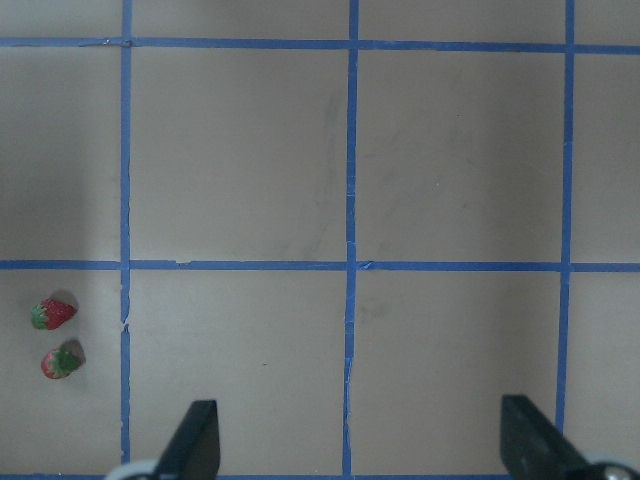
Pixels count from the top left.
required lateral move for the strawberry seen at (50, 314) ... left
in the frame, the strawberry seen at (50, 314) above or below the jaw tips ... above
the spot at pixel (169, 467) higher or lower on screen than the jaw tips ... lower
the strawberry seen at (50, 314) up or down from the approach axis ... down
